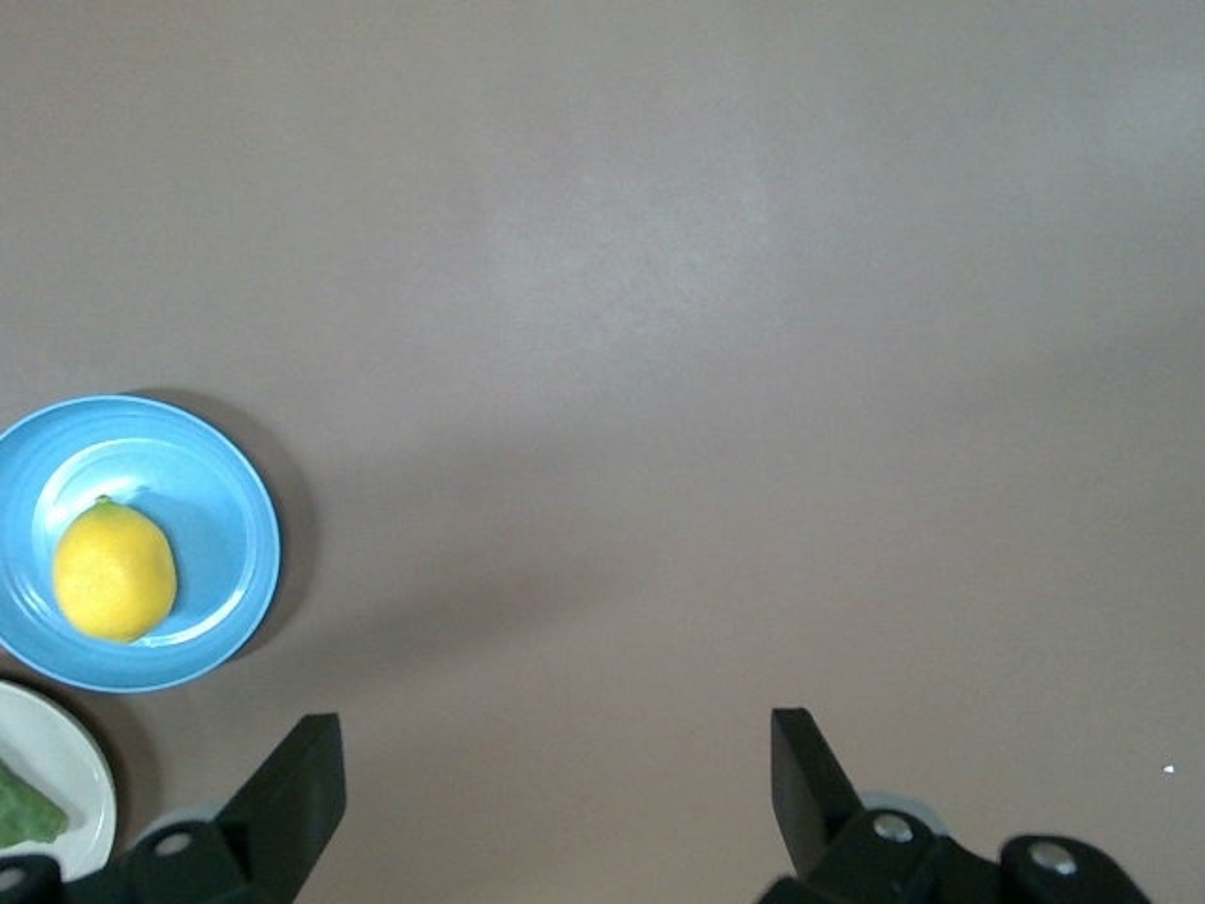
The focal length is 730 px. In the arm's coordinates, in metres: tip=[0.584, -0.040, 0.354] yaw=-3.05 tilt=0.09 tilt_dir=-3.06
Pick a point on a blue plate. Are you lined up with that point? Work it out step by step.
Blue plate: pixel (132, 451)
Going straight down, the gripper lands at: (543, 480)
Error right in the picture ≈ -0.272 m
Error up in the picture ≈ 0.029 m
Picture right, in the arm's axes = (cos(yaw), sin(yaw)) = (cos(-3.05), sin(-3.05)) = (-0.996, -0.091)
Picture up, in the arm's axes = (-sin(yaw), cos(yaw)) = (0.091, -0.996)
Move = error right · picture right + error up · picture up = -0.272 · (-0.996, -0.091) + 0.029 · (0.091, -0.996) = (0.274, -0.004) m
New position = tip + move = (0.584, -0.040) + (0.274, -0.004) = (0.858, -0.044) m
Distance to move = √(0.274² + (-0.004)²) = 0.274 m
Lined up (within 0.02 m)? 0.274 ≥ 0.02, so no
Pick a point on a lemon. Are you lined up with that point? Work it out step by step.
Lemon: pixel (115, 569)
Going straight down, the gripper lands at: (543, 480)
Error right in the picture ≈ -0.258 m
Error up in the picture ≈ -0.037 m
Picture right, in the arm's axes = (cos(yaw), sin(yaw)) = (cos(-3.05), sin(-3.05)) = (-0.996, -0.091)
Picture up, in the arm's axes = (-sin(yaw), cos(yaw)) = (0.091, -0.996)
Move = error right · picture right + error up · picture up = -0.258 · (-0.996, -0.091) + (-0.037) · (0.091, -0.996) = (0.254, 0.060) m
New position = tip + move = (0.584, -0.040) + (0.254, 0.060) = (0.838, 0.020) m
Distance to move = √(0.254² + 0.060²) = 0.261 m
Lined up (within 0.02 m)? 0.261 ≥ 0.02, so no
